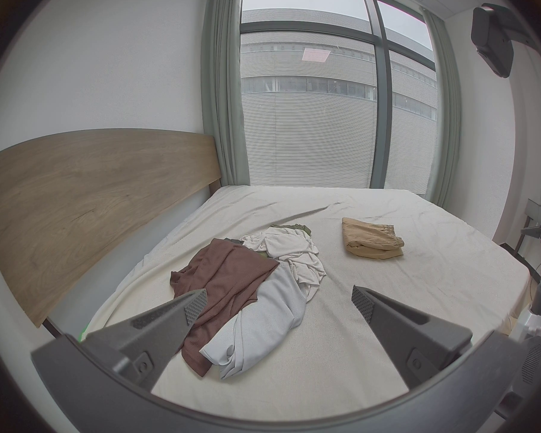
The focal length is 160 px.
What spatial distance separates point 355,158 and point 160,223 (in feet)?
5.51

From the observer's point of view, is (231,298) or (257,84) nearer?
(231,298)

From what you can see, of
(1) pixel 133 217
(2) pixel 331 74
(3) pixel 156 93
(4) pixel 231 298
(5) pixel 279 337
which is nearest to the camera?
(5) pixel 279 337

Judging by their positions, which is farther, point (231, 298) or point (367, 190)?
point (367, 190)

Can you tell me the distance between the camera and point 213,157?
4.005 feet

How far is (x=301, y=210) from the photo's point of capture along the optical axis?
0.86m

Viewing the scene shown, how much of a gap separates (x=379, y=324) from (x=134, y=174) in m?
0.76

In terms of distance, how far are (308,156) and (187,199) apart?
1.11 m

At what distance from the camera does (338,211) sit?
33.51 inches

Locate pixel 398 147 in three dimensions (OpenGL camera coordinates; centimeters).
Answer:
(129.6, 69.1, -119.3)

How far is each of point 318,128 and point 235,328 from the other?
1556 millimetres

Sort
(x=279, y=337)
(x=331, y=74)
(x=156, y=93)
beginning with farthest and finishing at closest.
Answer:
(x=331, y=74)
(x=156, y=93)
(x=279, y=337)

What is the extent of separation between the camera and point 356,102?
45.79 inches

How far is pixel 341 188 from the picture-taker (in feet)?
4.34

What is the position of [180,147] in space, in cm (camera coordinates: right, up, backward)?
(-53.0, 40.0, -78.4)

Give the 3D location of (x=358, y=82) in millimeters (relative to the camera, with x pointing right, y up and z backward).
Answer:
(856, 1312, -1073)

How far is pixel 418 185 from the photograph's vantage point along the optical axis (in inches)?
51.65

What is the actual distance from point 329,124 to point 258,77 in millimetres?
807

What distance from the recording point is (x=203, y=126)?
46.03 inches

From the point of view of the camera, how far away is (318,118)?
4.127ft

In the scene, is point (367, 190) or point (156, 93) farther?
point (367, 190)

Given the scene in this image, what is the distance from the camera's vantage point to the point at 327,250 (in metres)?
0.54

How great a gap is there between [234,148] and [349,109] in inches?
45.49
